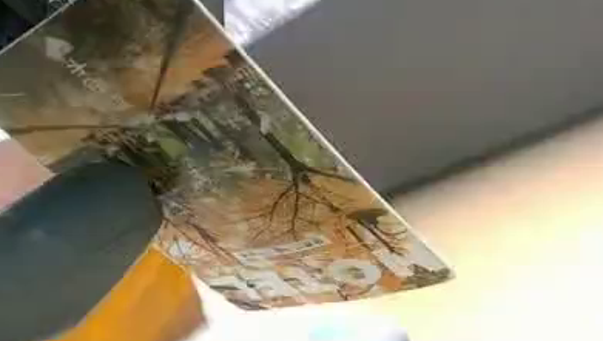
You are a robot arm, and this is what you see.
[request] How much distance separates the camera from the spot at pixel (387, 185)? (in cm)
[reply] approx. 43.2 centimetres
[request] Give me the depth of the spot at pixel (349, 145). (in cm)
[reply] approx. 42.5 centimetres
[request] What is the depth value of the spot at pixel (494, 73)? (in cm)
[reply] approx. 39.6 centimetres
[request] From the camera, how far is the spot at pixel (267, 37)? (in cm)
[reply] approx. 40.4 centimetres
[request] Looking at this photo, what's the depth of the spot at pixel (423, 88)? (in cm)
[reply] approx. 40.4 centimetres
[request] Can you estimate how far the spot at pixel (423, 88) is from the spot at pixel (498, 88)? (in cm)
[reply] approx. 4.1 centimetres
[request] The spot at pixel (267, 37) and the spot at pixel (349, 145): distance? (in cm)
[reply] approx. 8.4 centimetres
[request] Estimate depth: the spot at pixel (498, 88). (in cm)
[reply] approx. 39.9 centimetres
